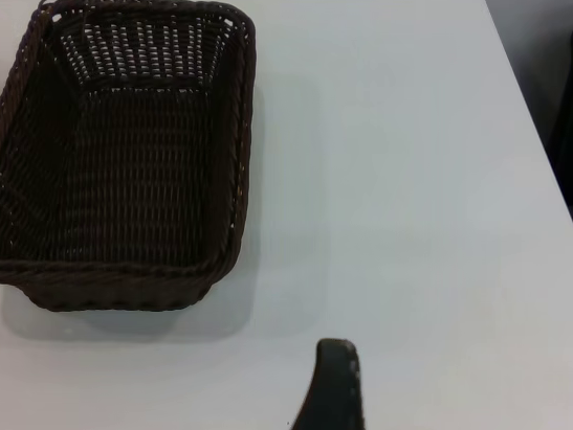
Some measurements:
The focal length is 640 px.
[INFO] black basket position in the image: (112,151)
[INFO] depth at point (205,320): 512 millimeters
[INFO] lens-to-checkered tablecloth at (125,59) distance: not visible
